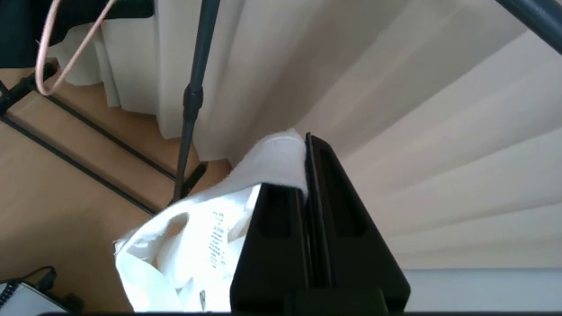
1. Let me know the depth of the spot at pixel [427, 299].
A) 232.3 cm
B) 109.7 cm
B) 109.7 cm
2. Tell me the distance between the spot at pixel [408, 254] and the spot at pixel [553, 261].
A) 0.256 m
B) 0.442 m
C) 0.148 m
B) 0.442 m
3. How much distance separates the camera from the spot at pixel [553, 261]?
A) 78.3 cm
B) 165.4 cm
A) 78.3 cm
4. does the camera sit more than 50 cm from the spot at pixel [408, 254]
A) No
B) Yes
B) Yes
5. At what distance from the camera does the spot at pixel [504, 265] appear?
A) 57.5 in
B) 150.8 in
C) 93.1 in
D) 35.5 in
D) 35.5 in
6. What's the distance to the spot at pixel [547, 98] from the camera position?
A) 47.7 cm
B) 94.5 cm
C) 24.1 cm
A) 47.7 cm
